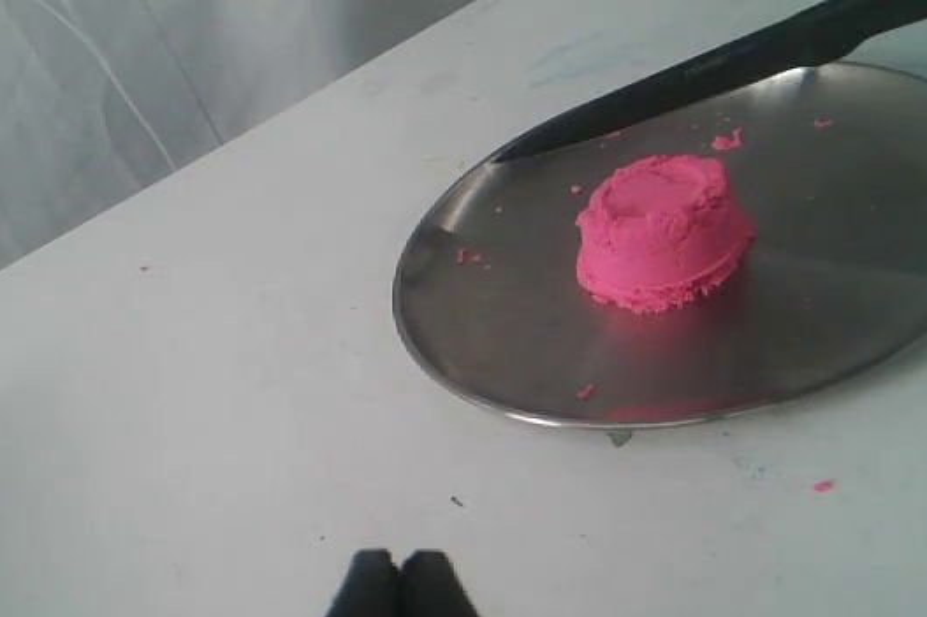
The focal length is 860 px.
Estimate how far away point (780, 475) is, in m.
0.293
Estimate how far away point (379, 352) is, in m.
0.428
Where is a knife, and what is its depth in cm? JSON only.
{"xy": [824, 34], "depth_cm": 42.6}
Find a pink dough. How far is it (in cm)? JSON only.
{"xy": [667, 232], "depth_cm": 35.4}
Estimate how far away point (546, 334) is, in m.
0.380
